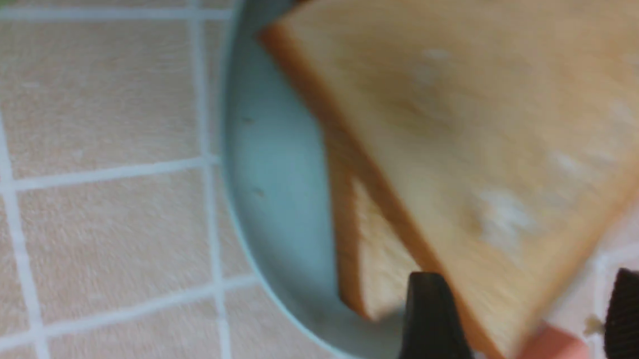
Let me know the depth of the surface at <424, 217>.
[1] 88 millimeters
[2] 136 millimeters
2
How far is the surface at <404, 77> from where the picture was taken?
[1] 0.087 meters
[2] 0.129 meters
2
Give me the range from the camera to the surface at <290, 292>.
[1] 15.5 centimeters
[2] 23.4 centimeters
1
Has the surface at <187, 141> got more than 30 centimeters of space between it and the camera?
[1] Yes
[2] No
2
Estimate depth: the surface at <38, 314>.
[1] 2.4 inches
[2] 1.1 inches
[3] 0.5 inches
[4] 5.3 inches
4
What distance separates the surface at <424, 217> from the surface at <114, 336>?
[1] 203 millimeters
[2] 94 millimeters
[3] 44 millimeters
2
